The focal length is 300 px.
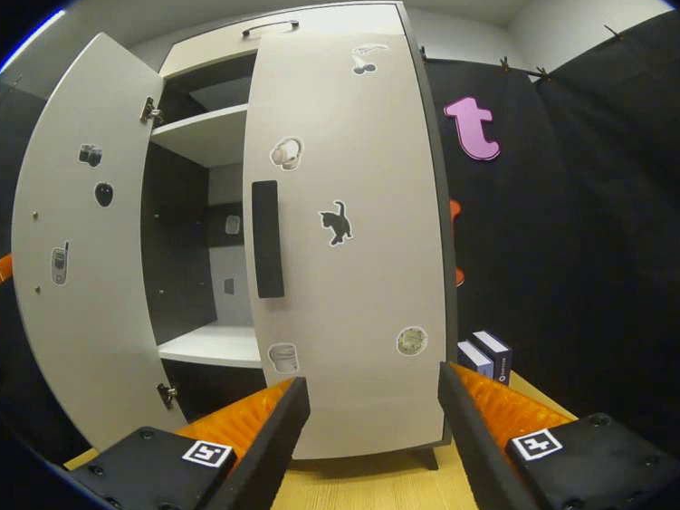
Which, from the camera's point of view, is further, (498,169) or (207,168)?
(498,169)

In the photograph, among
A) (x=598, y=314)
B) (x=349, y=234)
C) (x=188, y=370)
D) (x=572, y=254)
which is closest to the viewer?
(x=349, y=234)

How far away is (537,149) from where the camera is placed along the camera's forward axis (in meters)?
0.845

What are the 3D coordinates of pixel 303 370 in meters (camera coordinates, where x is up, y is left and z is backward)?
(-0.175, 0.051, -0.357)

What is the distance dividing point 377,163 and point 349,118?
0.087m

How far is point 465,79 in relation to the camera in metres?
0.873

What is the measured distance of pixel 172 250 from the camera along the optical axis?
0.599 metres

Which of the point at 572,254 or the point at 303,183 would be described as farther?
the point at 572,254

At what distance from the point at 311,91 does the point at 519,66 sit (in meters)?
1.227

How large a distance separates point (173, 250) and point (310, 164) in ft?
1.470

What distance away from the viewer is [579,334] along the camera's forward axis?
2.617 ft

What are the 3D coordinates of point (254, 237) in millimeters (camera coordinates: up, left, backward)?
(22, 99, -326)

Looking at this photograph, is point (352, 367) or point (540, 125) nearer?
point (352, 367)

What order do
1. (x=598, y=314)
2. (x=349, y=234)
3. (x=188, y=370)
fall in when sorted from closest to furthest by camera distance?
(x=349, y=234), (x=188, y=370), (x=598, y=314)

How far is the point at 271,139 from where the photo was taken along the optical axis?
359mm

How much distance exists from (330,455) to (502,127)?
1.214 metres

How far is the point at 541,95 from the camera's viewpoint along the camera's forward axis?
85.5 centimetres

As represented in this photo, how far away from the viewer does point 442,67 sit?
34.78 inches

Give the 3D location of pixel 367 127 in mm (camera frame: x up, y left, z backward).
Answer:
(195, -34, -354)

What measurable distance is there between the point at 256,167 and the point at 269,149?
32mm

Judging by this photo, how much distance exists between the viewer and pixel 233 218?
30.58 inches

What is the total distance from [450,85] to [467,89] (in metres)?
0.071

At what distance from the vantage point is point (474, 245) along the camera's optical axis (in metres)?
0.890
